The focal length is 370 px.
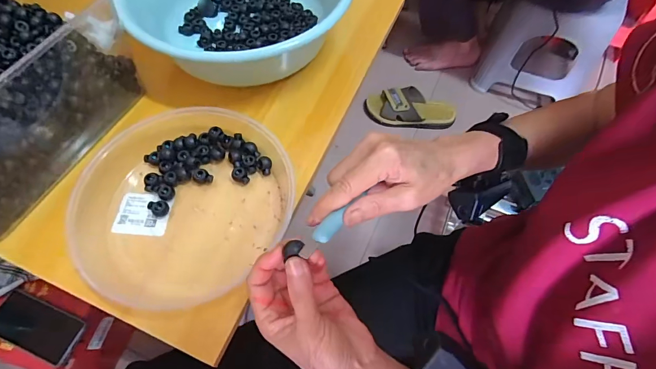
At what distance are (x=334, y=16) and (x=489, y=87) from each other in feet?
2.969

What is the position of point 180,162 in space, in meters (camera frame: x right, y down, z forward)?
(-0.174, -0.026, 0.432)

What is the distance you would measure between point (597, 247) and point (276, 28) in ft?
1.579

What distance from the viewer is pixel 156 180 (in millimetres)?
423

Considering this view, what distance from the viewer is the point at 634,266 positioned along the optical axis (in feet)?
0.718

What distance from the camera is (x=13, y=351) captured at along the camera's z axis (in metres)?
0.646

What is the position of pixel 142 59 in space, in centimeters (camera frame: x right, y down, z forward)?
(-24.4, -16.4, 48.1)

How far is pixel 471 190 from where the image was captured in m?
0.364

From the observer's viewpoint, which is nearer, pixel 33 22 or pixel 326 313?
pixel 326 313

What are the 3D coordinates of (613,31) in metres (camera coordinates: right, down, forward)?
(0.754, -0.403, 0.964)

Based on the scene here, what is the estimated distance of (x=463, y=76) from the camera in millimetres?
1227

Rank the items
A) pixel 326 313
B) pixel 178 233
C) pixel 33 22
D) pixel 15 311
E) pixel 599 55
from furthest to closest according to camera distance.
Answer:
pixel 599 55 → pixel 15 311 → pixel 33 22 → pixel 178 233 → pixel 326 313

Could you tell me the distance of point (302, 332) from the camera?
0.261 m

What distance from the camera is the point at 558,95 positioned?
1.097m

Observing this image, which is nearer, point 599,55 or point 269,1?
point 269,1

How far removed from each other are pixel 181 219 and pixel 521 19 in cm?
102.9

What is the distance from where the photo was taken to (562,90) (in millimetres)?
1088

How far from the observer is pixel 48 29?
18.16 inches

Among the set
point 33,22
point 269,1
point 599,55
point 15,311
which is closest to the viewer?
point 33,22

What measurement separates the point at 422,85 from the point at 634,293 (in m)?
1.101

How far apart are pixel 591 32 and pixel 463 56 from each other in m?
0.345

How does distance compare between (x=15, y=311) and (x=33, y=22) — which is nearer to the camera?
(x=33, y=22)

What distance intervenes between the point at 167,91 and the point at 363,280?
369 mm
